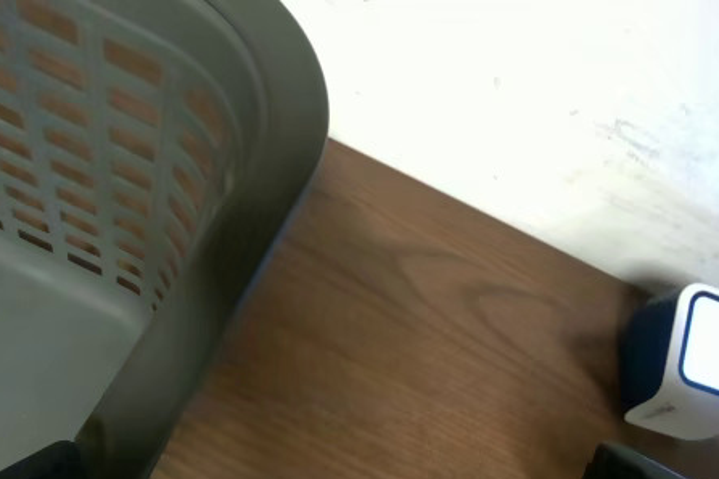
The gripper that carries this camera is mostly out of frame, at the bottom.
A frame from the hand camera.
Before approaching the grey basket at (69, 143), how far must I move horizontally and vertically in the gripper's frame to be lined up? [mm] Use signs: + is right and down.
(-127, -24)
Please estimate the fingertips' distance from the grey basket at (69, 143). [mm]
230
